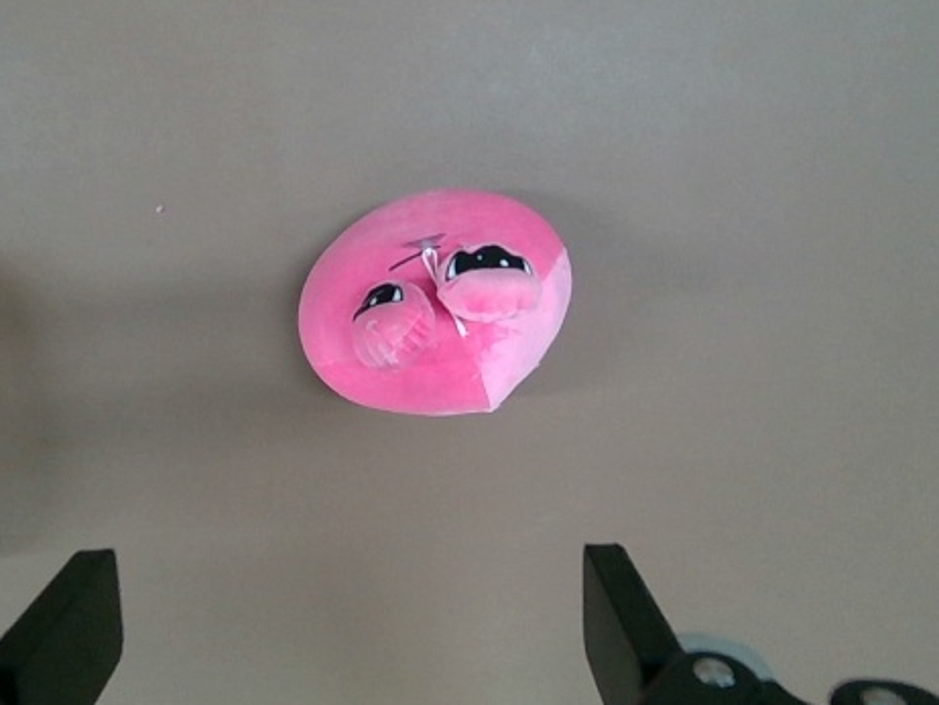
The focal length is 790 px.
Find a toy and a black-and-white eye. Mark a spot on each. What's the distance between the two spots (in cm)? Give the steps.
Toy: at (433, 303), depth ≈ 45.2 cm
Black-and-white eye: at (492, 257), depth ≈ 44.7 cm
Gap across the image ≈ 4.3 cm
Depth gap = 45.2 - 44.7 = 0.5 cm
Distance = √(gap across the image² + depth gap²) = √(4.3² + 0.5²) = 4.3 cm
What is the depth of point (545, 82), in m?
0.580
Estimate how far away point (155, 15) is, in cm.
58.2
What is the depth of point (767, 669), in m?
0.646
